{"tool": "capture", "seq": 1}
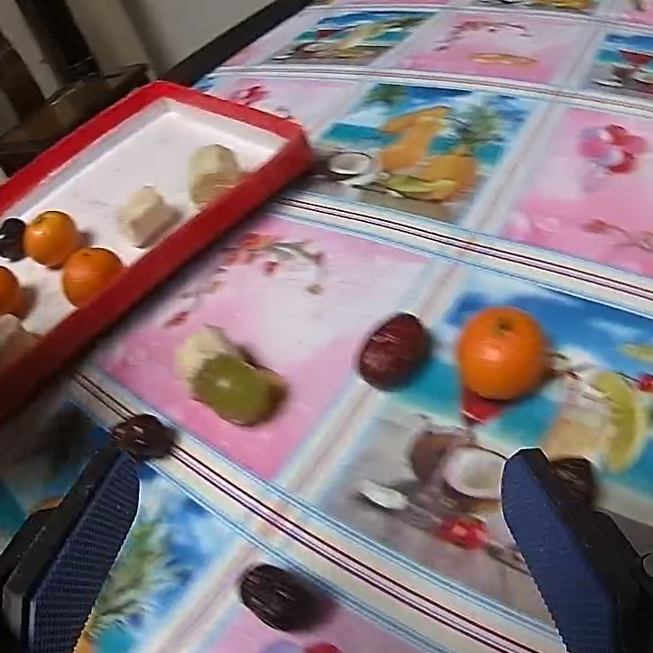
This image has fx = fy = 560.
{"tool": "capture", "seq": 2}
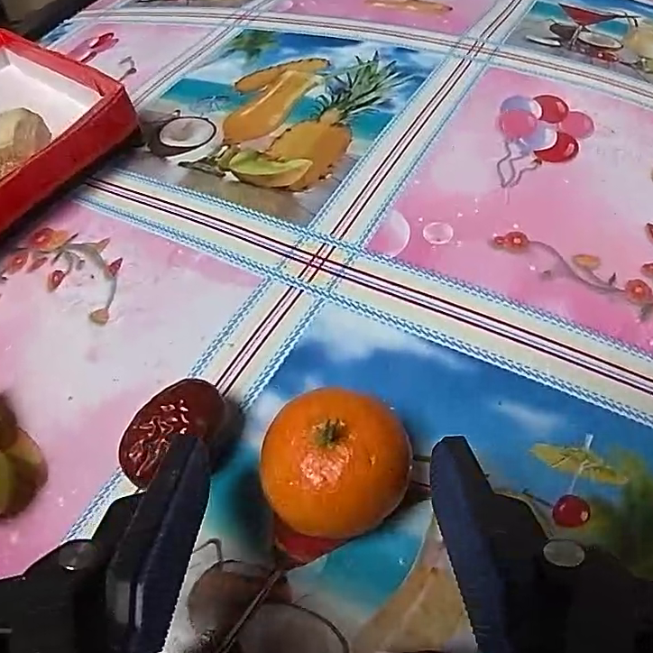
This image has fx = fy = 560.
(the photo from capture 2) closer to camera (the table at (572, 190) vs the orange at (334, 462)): the orange
